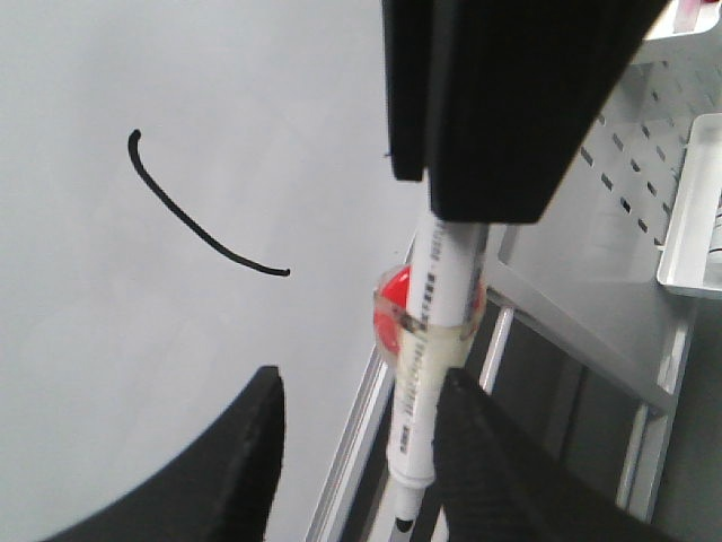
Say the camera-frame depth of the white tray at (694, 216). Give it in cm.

around 56.2 centimeters

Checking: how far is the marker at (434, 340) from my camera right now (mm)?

around 118 millimeters

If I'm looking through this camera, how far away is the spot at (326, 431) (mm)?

around 279 millimeters

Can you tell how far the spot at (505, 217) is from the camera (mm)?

around 99 millimeters

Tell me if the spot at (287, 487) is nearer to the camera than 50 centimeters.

yes

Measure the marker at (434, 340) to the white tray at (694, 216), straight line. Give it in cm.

around 54.8 centimeters

